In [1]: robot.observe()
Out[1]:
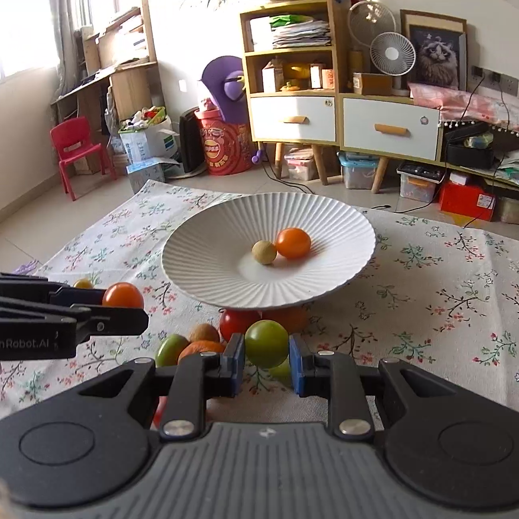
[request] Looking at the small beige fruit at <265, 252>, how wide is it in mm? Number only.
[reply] 25
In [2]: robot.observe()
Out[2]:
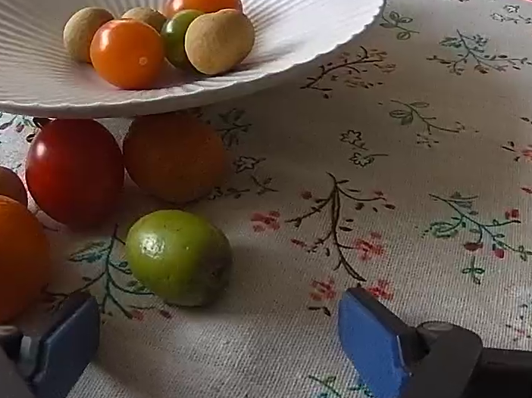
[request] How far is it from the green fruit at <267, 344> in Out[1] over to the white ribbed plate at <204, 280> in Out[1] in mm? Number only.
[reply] 149
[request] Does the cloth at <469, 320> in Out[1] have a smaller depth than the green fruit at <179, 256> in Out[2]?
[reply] nope
